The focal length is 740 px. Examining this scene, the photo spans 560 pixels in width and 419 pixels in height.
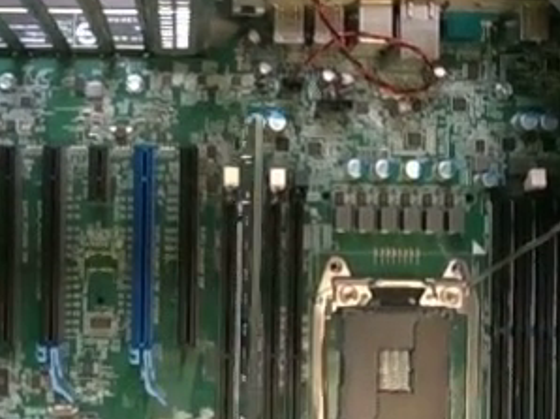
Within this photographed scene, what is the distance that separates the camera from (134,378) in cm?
33.4

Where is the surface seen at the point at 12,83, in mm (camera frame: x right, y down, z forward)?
(-123, -58, 329)

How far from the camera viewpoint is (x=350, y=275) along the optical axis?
34.8cm

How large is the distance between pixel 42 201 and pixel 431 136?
182 millimetres

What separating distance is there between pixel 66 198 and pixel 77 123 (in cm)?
3.5

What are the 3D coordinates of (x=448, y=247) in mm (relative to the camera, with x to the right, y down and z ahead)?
(77, 18, 355)

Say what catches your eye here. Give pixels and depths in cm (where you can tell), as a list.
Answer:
- ram (254, 310)
- CPU socket (395, 371): 34.9 cm

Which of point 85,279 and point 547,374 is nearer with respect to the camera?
point 85,279

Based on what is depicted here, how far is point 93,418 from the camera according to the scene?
33.0cm

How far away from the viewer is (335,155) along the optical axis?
350 mm

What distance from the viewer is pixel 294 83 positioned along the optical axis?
1.081 feet

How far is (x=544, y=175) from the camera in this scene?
1.124 feet

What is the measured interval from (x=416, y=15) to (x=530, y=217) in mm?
108

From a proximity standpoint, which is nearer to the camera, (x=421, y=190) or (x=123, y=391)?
(x=123, y=391)

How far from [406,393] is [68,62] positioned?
0.219 metres

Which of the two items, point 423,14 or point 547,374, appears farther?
point 547,374

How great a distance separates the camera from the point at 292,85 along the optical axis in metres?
0.330

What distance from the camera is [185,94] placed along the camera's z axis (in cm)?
34.1
